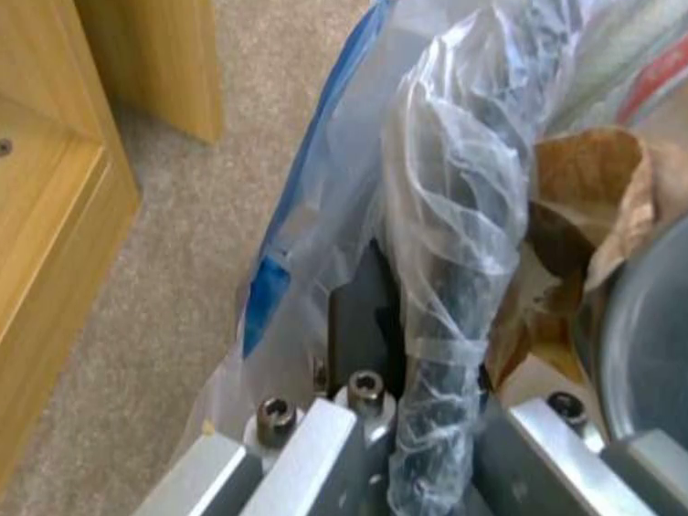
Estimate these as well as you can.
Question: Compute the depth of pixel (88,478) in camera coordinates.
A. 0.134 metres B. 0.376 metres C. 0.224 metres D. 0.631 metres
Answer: B. 0.376 metres

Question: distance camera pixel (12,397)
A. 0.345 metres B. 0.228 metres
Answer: A. 0.345 metres

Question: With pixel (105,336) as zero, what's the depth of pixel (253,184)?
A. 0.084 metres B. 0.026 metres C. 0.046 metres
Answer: A. 0.084 metres

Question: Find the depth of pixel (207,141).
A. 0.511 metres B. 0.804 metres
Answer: A. 0.511 metres

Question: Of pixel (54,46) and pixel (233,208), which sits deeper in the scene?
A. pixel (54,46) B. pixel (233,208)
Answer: B. pixel (233,208)

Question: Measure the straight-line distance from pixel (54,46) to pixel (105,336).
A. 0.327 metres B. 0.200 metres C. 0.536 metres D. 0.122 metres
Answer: B. 0.200 metres

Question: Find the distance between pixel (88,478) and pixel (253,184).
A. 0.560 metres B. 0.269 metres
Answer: B. 0.269 metres

